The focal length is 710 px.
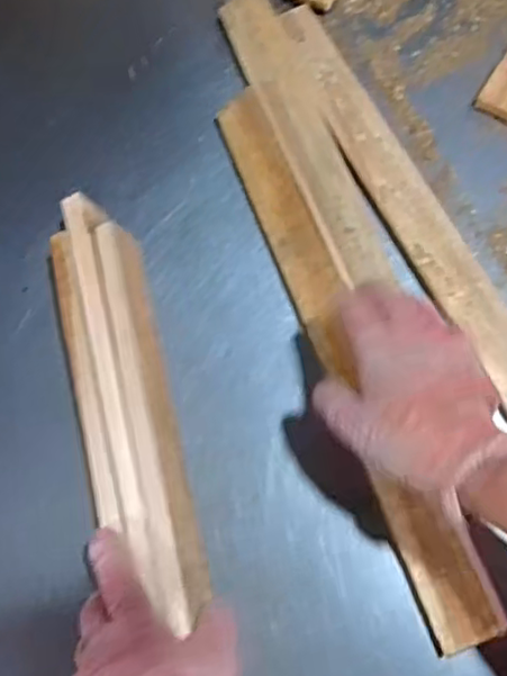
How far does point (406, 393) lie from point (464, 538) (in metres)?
0.144

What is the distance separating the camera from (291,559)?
57.5 centimetres

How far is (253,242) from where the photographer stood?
649mm

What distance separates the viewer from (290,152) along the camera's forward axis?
0.640 m

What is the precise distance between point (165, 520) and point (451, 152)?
0.419m

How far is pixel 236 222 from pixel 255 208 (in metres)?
0.022

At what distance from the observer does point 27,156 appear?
0.694 m

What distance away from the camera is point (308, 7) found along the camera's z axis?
71.4 centimetres

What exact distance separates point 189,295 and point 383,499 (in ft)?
0.790

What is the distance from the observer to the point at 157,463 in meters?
0.550

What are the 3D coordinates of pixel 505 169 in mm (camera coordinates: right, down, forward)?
(241, -161, 650)

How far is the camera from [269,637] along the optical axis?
559 mm

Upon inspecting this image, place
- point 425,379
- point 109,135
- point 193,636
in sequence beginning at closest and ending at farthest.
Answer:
point 425,379 → point 193,636 → point 109,135

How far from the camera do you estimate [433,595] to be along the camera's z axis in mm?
537

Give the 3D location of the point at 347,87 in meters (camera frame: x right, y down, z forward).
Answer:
(0.093, -0.250, 0.682)

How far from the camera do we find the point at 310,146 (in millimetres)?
648

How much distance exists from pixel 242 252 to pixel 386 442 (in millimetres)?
264

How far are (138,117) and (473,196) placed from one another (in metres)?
0.337

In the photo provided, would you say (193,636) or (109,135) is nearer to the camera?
(193,636)

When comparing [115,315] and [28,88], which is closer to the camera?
[115,315]

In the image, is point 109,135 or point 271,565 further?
point 109,135

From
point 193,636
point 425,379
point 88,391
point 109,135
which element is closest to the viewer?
point 425,379

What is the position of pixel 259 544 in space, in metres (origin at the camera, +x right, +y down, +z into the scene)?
(0.006, 0.159, 0.579)
